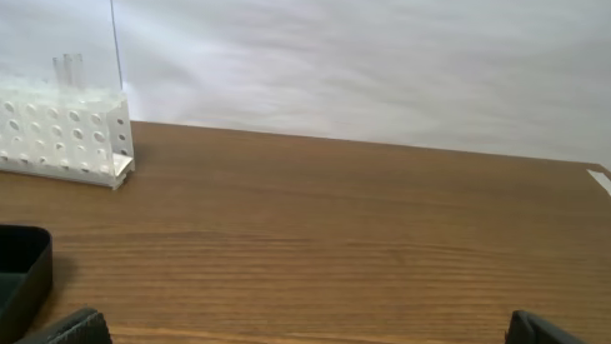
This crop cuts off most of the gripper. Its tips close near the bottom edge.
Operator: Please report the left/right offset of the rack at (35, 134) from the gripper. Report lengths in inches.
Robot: 11.8 inches to the left
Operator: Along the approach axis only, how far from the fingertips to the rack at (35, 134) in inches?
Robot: 11.9 inches
